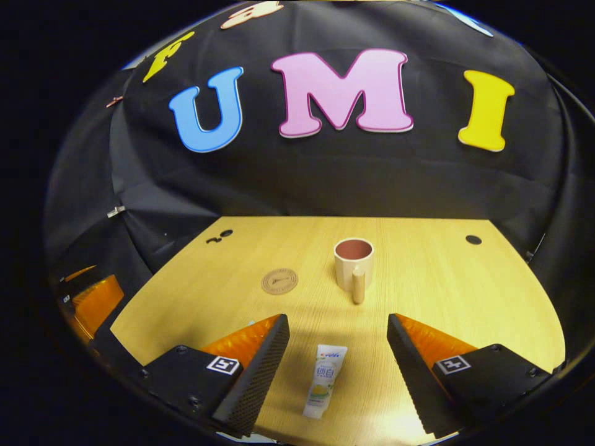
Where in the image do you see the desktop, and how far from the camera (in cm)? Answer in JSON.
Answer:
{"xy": [448, 291], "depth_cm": 29.4}

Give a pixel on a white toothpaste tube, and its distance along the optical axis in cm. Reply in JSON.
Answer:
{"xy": [324, 379], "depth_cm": 21.0}

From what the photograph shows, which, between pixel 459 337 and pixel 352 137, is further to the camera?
pixel 352 137

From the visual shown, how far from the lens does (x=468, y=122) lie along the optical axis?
1.033ft

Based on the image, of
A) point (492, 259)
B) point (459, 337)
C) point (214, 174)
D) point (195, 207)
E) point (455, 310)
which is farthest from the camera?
point (195, 207)

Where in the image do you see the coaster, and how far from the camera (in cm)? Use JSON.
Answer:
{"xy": [280, 280], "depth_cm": 45.1}

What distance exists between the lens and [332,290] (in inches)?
15.32

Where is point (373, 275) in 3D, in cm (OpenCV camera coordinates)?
(16.3, 13.3, 40.0)

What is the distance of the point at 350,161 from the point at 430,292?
0.424m

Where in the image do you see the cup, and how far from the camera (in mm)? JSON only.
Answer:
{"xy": [354, 261], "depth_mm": 328}

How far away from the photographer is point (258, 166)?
608 mm

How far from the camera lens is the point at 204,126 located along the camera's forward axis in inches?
20.95

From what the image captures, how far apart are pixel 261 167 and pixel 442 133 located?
54.2cm

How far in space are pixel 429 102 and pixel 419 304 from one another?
538mm

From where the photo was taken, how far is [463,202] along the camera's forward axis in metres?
0.464

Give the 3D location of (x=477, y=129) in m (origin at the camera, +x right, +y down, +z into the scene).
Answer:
(0.461, -0.304, 0.313)

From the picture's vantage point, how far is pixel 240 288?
446 mm

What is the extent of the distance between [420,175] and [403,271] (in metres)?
0.313

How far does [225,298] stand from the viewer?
0.425m

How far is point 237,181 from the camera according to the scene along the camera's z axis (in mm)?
675
